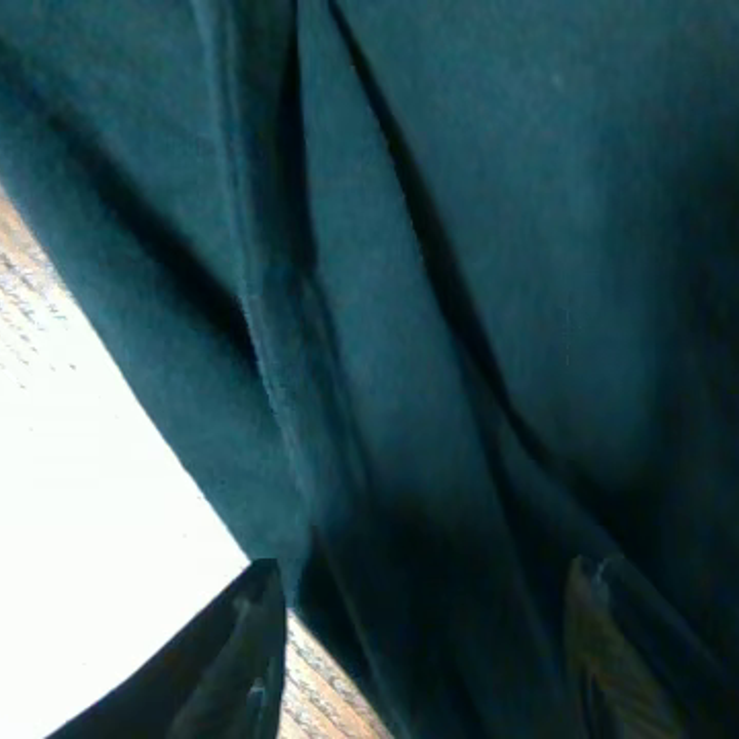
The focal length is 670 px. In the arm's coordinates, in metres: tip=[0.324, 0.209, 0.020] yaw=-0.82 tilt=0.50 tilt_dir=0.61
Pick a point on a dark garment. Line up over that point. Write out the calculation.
Dark garment: pixel (561, 278)
Going straight down, the gripper lands at: (410, 570)
Gap right in the image: about 0.029 m
Gap up in the image: about 0.054 m
Image right, in the arm's axes = (cos(yaw), sin(yaw)) = (cos(-0.82), sin(-0.82)) = (0.682, -0.731)
Image up, in the arm's axes = (-sin(yaw), cos(yaw)) = (0.731, 0.682)
Move = gap right * image right + gap up * image up = 0.029 * (0.682, -0.731) + 0.054 * (0.731, 0.682) = (0.059, 0.016) m
Goal = tip + move = (0.324, 0.209) + (0.059, 0.016) = (0.383, 0.225) m
Distance to move = sqrt(0.059^2 + 0.016^2) = 0.061 m
Lined up before moving (within 0.02 m)? 0.061 >= 0.02, so no
